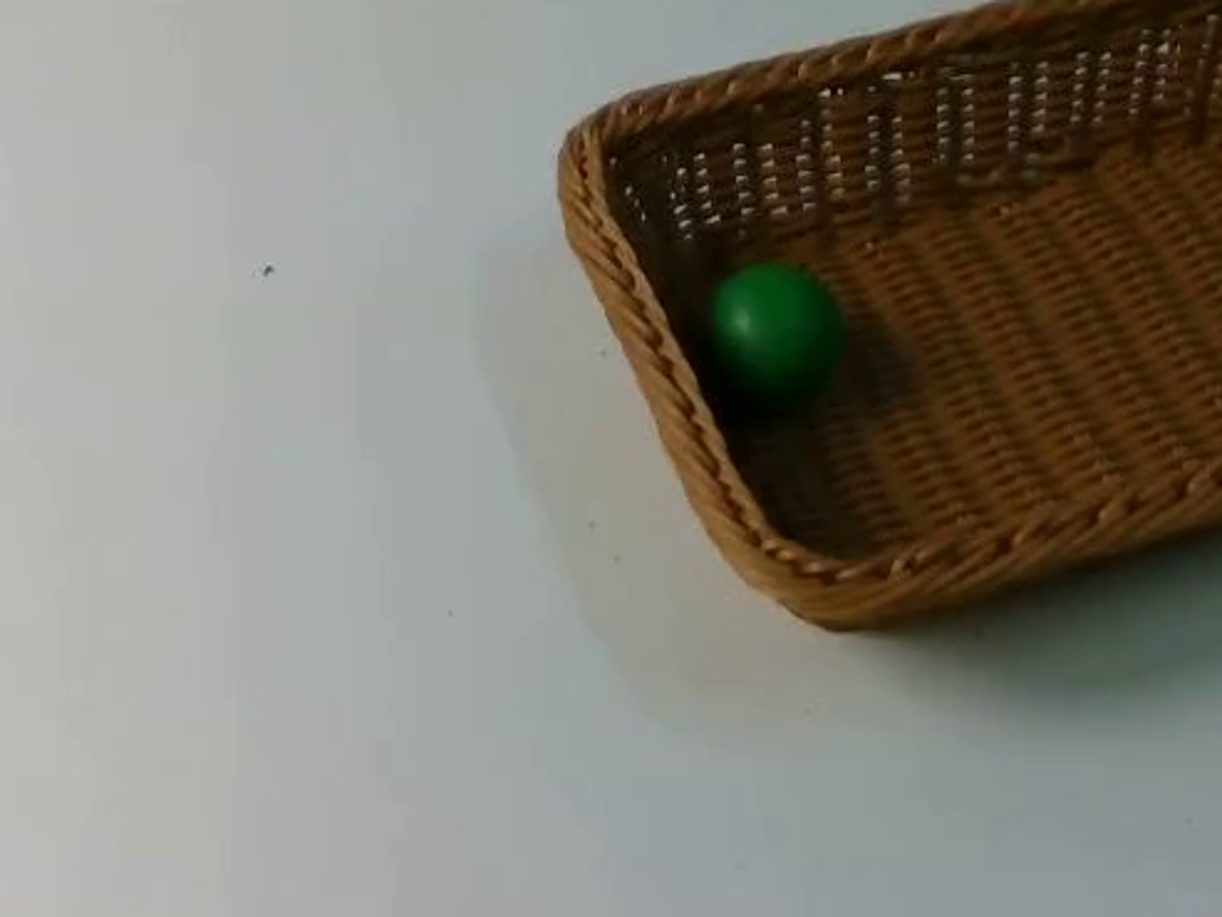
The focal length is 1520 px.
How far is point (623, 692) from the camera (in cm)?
43.9
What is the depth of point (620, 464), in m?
0.482
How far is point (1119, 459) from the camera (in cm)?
47.4
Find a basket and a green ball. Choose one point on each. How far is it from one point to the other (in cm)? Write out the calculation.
Basket: pixel (1109, 226), depth ≈ 52.7 cm
Green ball: pixel (779, 330), depth ≈ 45.9 cm
Difference across the image ≈ 12.8 cm
Depth difference = 52.7 - 45.9 = 6.8 cm
Total distance = √(difference across the image² + depth difference²) = √(12.8² + 6.8²) = 14.5 cm
